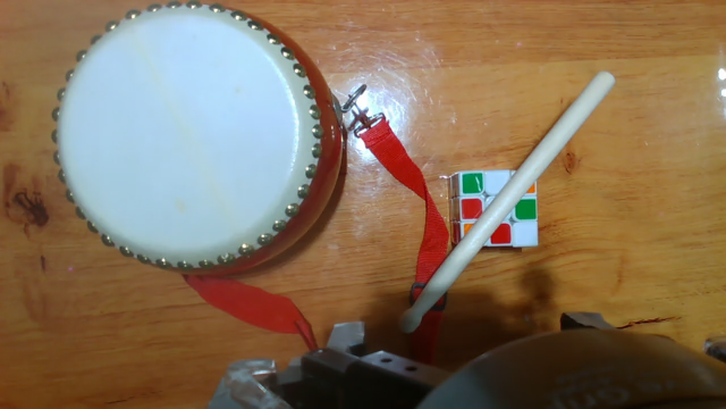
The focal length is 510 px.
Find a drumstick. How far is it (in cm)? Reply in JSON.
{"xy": [571, 120], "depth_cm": 35.5}
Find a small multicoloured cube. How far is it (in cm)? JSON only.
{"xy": [474, 185], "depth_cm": 36.8}
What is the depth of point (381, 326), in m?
0.43
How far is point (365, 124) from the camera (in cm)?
42.0
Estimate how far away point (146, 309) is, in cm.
42.7
